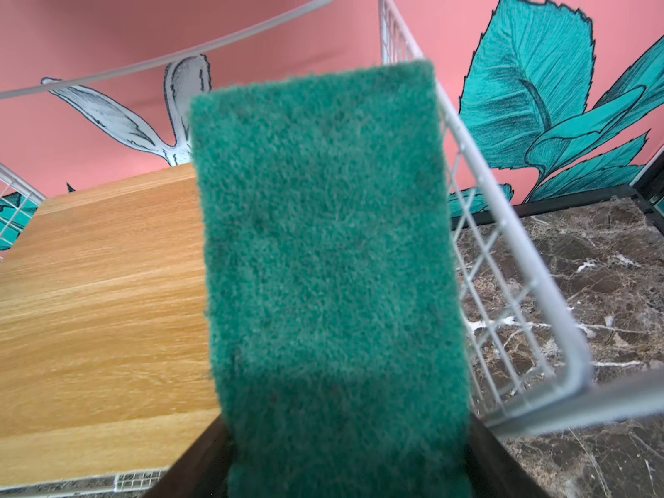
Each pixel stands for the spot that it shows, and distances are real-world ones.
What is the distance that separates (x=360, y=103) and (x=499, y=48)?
325mm

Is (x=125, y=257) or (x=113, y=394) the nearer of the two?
(x=113, y=394)

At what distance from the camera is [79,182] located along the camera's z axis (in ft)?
1.254

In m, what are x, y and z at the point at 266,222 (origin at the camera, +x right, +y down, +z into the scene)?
(-0.016, -0.006, 0.071)

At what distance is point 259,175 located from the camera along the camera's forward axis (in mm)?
71

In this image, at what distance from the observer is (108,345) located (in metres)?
0.150

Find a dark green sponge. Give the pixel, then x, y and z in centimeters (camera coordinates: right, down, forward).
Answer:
(326, 258), at (-0.1, 0.2, 6.9)

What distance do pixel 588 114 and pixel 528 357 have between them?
0.979 feet

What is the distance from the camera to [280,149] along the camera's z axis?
71 mm

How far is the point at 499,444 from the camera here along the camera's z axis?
0.216ft

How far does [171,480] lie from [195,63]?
1.103ft

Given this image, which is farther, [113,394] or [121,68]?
[121,68]

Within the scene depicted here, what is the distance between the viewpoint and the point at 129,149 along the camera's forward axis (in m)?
0.354

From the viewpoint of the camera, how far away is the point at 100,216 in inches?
8.52

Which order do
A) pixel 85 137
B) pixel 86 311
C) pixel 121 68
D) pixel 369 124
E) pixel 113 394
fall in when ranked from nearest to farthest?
pixel 369 124, pixel 113 394, pixel 86 311, pixel 121 68, pixel 85 137

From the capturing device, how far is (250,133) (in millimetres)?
71

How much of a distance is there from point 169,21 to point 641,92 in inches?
20.69

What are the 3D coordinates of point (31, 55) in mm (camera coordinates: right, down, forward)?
(-280, -169, 280)
